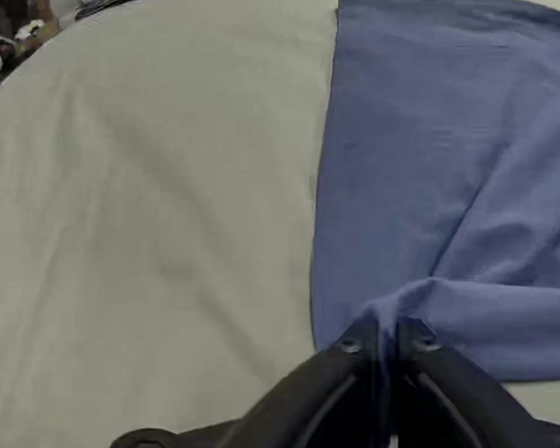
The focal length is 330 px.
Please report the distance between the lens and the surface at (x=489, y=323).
12.4 cm

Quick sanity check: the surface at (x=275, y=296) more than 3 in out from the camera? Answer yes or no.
yes

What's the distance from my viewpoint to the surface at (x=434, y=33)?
26.4 cm

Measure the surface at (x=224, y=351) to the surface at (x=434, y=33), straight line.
32.4 cm

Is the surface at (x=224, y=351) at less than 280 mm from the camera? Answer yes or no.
yes

